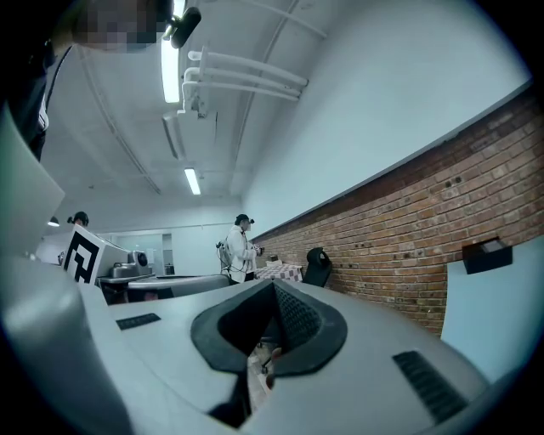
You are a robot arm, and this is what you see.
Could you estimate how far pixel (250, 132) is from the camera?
About 2.06 m
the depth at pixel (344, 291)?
About 1.09 m
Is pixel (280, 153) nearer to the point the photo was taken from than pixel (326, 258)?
No
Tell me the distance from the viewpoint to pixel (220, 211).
About 4.18 m
